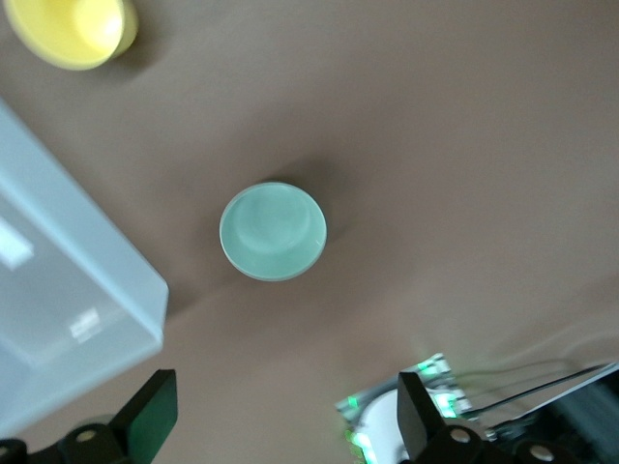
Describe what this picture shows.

A robot gripper is above a plain brownish surface with a pale green round container, a yellow cup and part of a translucent plastic bin in view.

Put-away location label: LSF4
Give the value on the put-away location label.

The put-away location label is LSF4.

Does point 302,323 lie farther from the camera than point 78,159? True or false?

True.

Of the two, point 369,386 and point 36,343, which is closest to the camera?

Point 36,343.

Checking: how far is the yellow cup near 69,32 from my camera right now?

Approximately 0.33 m.

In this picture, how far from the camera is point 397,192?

Approximately 0.48 m.

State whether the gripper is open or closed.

The gripper is open.

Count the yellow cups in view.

One yellow cup.

